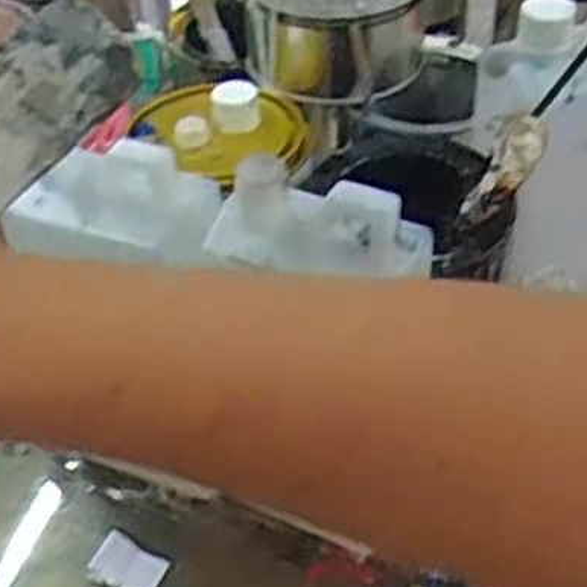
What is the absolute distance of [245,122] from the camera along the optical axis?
59.3 cm

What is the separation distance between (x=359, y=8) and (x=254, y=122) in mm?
87

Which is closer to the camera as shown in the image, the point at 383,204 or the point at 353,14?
the point at 383,204

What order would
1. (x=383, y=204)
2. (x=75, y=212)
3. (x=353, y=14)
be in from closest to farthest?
(x=383, y=204) → (x=75, y=212) → (x=353, y=14)

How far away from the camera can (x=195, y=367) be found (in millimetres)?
245

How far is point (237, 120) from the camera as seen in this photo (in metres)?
0.591

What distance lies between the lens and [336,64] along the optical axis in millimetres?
592

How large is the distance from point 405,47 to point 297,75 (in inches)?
3.76

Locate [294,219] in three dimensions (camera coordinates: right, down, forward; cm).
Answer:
(0.0, -3.3, 46.0)

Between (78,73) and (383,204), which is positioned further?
(383,204)

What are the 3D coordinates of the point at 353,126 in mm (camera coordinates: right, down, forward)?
(35, -98, 609)

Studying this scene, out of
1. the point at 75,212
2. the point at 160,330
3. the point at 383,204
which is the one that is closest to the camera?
the point at 160,330

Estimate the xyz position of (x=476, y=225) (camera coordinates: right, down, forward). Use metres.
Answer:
(0.091, -0.034, 0.521)

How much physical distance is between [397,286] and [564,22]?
304 mm

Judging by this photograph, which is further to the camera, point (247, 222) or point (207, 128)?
point (207, 128)

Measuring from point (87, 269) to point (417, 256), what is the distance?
235 mm

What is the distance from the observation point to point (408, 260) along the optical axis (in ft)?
1.508

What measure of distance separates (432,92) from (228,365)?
1.574ft

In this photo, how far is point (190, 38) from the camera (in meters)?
0.727

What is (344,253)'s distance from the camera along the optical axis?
1.518ft

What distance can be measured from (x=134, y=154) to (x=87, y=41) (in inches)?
5.44

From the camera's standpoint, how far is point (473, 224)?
0.520 meters

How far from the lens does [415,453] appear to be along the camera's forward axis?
268 mm
